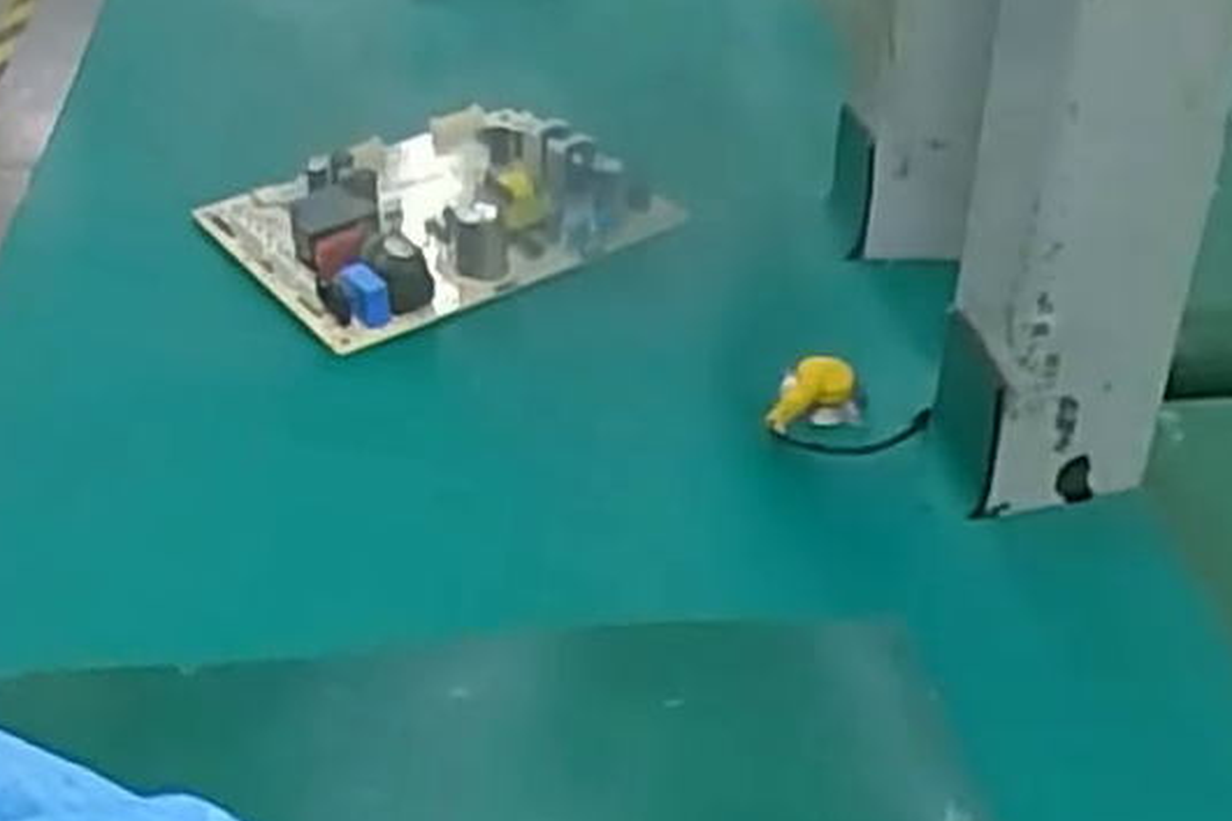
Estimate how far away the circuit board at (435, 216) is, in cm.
56.2
